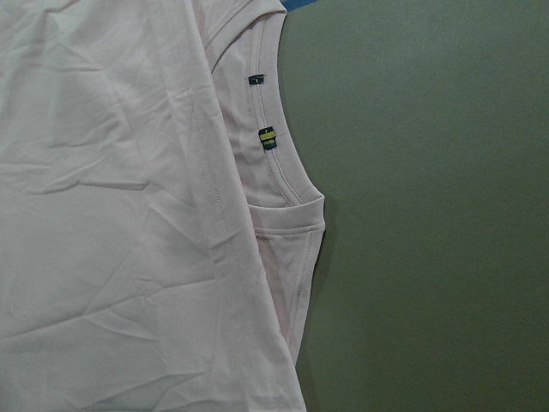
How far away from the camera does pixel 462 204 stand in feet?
0.867

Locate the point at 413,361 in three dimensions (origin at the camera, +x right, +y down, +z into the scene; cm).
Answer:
(9.2, 10.4, 26.2)

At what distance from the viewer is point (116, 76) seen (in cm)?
35.7

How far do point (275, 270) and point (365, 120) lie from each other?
0.423 ft

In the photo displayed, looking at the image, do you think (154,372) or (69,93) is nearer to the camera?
(154,372)

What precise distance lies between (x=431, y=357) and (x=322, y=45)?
0.776ft

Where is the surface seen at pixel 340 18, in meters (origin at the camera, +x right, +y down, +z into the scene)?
(0.050, -0.142, 0.303)

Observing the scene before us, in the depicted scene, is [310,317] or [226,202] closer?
[310,317]

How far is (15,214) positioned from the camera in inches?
14.77

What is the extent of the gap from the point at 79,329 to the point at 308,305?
0.659 ft

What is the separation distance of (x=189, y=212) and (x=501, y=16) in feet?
0.874

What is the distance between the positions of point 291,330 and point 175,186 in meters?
0.147

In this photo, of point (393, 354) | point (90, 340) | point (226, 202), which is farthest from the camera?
point (90, 340)

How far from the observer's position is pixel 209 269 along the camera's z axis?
31.1 centimetres

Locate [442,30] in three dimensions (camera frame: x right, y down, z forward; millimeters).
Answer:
(118, -123, 280)

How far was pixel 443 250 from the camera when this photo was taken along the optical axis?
0.265m

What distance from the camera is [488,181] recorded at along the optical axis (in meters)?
0.261

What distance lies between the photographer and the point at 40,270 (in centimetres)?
35.7

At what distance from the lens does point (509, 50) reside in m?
0.266

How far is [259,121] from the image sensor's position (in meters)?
0.313

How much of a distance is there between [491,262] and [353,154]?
0.377 feet

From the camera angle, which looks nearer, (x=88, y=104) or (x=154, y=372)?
(x=154, y=372)

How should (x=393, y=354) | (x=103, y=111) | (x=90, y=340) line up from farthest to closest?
(x=103, y=111), (x=90, y=340), (x=393, y=354)
